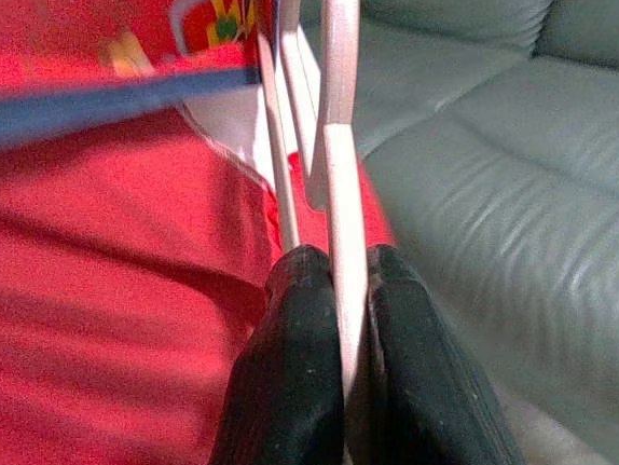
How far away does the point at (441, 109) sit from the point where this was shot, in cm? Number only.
73.6
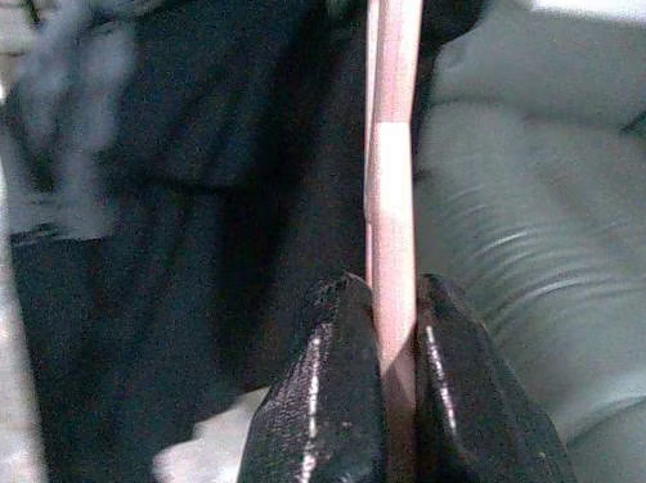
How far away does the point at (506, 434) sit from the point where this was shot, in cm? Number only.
5.9
